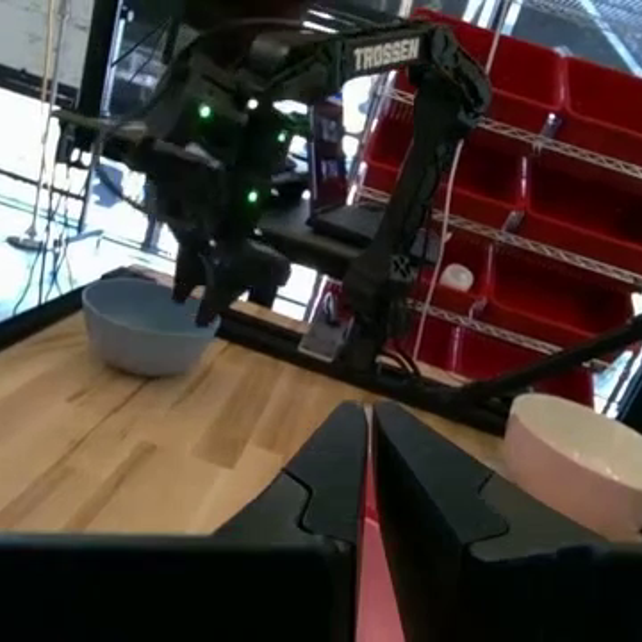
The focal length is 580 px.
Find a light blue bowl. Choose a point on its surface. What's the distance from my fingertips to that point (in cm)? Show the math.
Where the fingertips would meet: at (358, 427), depth: about 11.0 cm
Light blue bowl: at (147, 337), depth: about 59.1 cm
Ahead = object depth - fingertip depth = 59.1 - 11.0 = 48.1 cm
Right of the fingertips: about -17.1 cm
Down from the fingertips: about -0.8 cm
Distance = sqrt(ahead^2 + right^2 + down^2) = sqrt(48.1^2 + (-17.1)^2 + (-0.8)^2) = 51.1 cm
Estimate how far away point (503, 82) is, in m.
2.045
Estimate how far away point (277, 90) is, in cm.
48.4
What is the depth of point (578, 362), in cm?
73.3
